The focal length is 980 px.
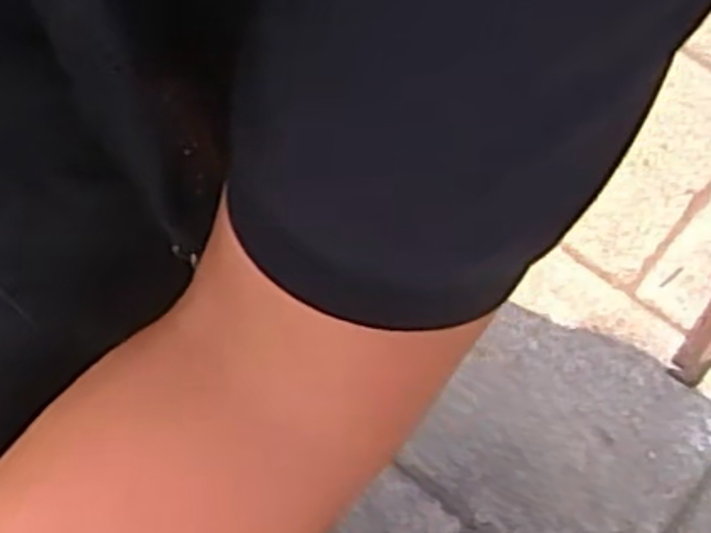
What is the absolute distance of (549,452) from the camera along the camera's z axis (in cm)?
82.2

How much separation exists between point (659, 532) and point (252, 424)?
638mm

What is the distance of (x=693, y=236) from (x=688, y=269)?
0.038 metres

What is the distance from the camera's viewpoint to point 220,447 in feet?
0.823

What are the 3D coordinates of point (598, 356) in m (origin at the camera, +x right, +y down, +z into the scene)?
(0.202, 0.078, 0.859)

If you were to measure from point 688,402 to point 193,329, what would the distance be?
2.218 feet

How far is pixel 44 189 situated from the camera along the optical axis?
0.335 metres

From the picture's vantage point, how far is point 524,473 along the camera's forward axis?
81.2 centimetres

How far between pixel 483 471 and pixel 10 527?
59.1cm

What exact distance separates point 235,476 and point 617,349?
26.04 inches

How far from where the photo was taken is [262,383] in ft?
0.818

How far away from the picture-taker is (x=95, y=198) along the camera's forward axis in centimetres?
33.8

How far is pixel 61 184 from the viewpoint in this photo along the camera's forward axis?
33.6 centimetres

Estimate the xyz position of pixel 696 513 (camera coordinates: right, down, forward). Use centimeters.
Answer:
(27.2, 20.1, 81.9)

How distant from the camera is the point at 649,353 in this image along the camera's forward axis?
2.875 ft

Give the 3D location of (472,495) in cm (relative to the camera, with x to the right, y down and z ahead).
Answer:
(9.3, 18.6, 79.8)

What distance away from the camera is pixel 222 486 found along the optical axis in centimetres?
24.9
